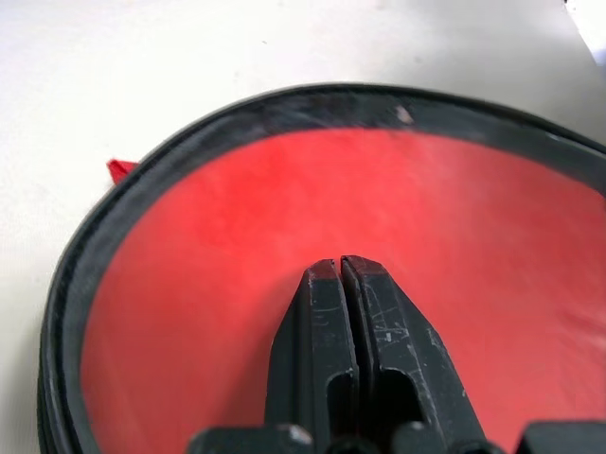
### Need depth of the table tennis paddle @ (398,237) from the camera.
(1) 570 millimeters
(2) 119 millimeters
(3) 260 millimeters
(2) 119 millimeters

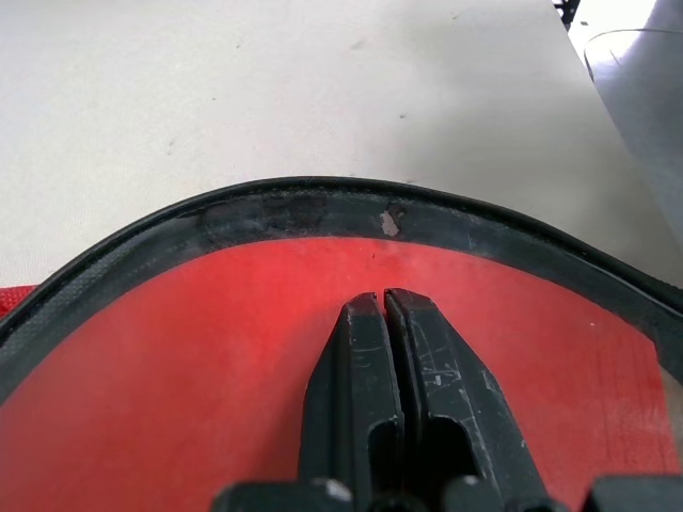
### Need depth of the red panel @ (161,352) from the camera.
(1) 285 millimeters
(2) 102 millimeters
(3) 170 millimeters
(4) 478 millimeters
(2) 102 millimeters

